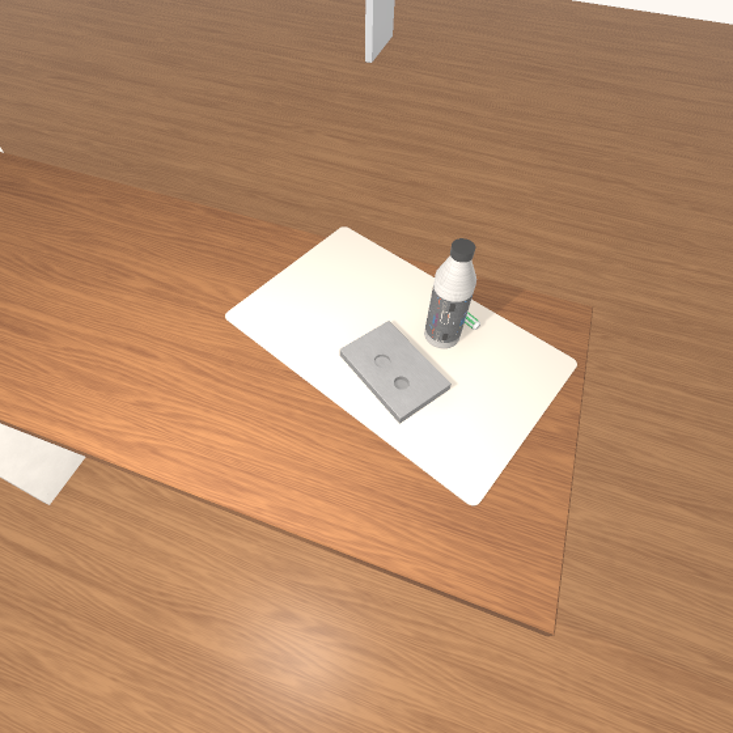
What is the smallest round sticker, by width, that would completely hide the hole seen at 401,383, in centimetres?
roughly 2 cm
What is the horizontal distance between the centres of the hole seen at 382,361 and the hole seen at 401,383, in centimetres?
roughly 5 cm
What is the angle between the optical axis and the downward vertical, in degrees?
roughly 34°
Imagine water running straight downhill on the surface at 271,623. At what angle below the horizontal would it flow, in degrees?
roughly 0°
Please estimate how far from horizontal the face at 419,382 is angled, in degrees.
roughly 0°
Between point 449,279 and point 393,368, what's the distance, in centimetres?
roughly 15 cm
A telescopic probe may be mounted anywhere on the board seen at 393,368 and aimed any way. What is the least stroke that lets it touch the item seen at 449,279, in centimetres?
roughly 3 cm
